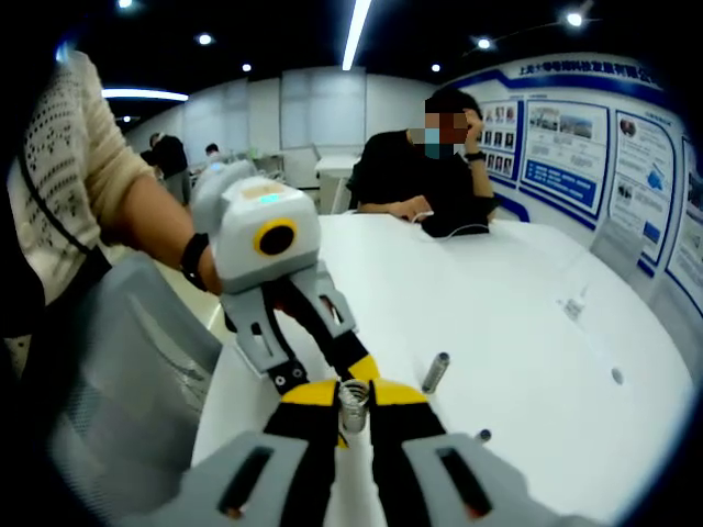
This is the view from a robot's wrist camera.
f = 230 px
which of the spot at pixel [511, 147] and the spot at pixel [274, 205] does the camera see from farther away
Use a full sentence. Depth comparison of the spot at pixel [511, 147] and the spot at pixel [274, 205]: the farther is the spot at pixel [511, 147].
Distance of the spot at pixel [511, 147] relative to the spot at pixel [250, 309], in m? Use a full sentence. The straight-line distance between the spot at pixel [250, 309] and the spot at pixel [511, 147] is 3.19 metres.
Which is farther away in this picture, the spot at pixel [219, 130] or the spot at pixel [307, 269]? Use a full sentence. Looking at the spot at pixel [219, 130] and the spot at pixel [307, 269], the one further back is the spot at pixel [219, 130].
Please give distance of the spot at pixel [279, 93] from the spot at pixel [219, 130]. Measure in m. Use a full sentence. Measured point to point, the spot at pixel [279, 93] and the spot at pixel [219, 130] are 1.46 metres apart.
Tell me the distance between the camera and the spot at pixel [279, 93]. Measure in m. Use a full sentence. Along the camera's viewing axis, the spot at pixel [279, 93] is 3.35 metres out.
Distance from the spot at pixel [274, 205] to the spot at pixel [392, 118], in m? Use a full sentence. Going straight from the spot at pixel [392, 118] to the spot at pixel [274, 205] covers 4.84 metres.
